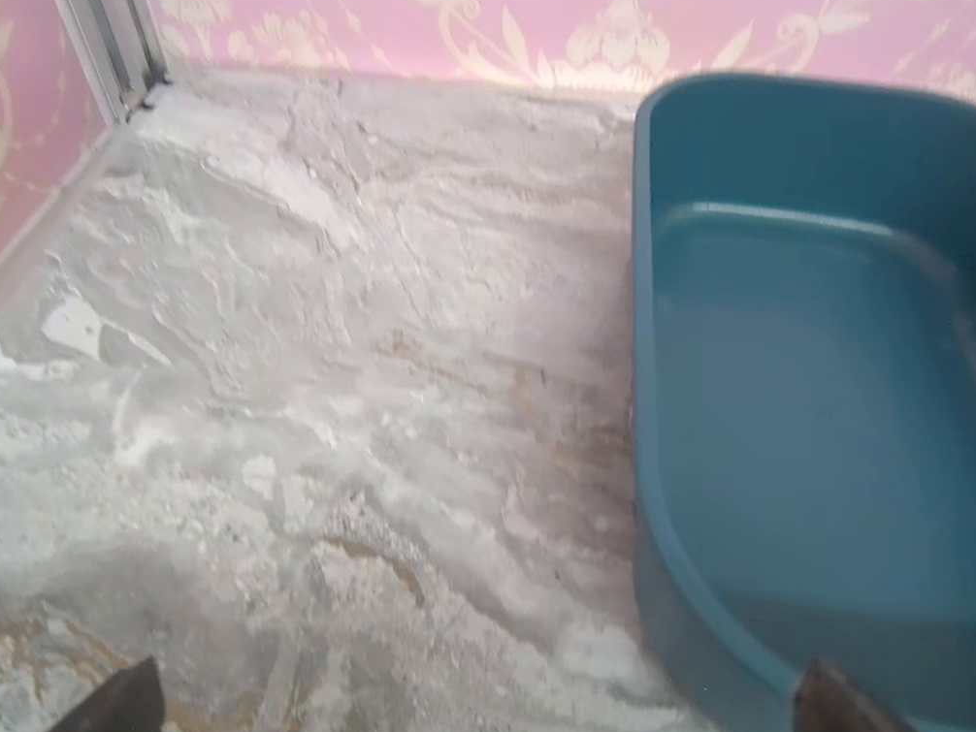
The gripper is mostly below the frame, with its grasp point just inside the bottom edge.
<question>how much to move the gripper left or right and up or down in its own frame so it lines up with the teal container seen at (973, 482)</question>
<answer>It's 17.5cm to the right and 6.1cm down in the gripper's frame.</answer>
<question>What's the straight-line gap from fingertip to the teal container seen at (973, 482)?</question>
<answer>About 21.9cm from the teal container seen at (973, 482).</answer>
